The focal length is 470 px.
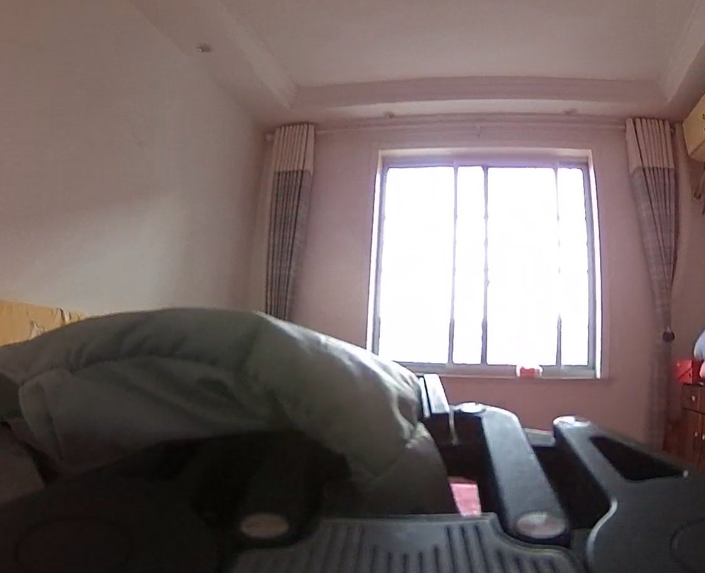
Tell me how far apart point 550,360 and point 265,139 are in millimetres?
2212

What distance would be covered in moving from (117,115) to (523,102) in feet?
6.743

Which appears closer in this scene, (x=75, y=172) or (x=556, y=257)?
(x=75, y=172)

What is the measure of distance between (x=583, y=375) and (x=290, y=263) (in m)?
1.738

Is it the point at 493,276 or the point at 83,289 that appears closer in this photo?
the point at 83,289

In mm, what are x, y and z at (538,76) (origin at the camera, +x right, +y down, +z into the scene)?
(998, -1160, 2249)

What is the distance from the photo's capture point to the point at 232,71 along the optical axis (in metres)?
2.322

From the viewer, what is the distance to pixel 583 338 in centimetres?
235.1

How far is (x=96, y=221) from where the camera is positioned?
1666 mm

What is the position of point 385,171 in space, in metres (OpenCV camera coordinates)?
(0.192, -0.702, 2.806)

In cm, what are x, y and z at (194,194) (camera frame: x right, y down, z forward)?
(-81.0, -46.1, 227.4)

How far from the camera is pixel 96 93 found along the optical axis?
5.251 feet

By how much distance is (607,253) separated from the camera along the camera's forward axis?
2.294 metres

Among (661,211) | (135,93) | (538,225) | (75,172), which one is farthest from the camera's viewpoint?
(538,225)

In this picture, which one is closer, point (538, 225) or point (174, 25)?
point (174, 25)

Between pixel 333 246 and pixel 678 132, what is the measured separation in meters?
2.158

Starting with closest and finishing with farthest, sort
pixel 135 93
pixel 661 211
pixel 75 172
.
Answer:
pixel 75 172 < pixel 135 93 < pixel 661 211

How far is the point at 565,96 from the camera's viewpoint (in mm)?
2203

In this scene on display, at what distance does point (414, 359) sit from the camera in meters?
2.607

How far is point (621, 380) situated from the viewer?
217.3cm

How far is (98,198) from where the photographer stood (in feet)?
5.472

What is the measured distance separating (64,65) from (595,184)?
268.2 cm

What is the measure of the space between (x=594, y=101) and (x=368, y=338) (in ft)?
5.973
